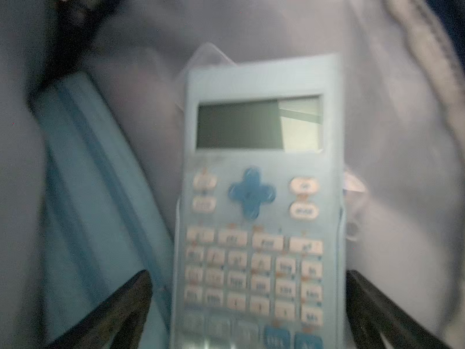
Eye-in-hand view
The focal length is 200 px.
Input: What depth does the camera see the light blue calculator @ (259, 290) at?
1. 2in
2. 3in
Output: 2. 3in
